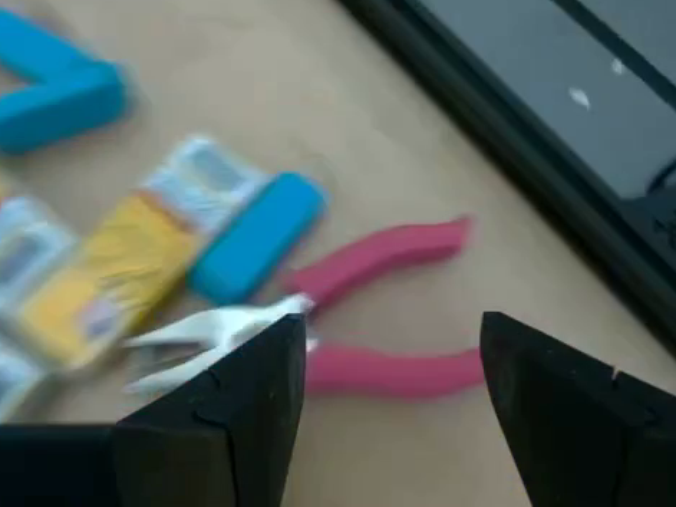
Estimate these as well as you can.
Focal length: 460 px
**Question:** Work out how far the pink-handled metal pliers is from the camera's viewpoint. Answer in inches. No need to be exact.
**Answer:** That's 6 inches.

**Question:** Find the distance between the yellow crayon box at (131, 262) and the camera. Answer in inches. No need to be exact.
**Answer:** Estimated at 6 inches.

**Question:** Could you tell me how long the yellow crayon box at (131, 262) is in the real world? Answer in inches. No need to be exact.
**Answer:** It's 4 inches long.

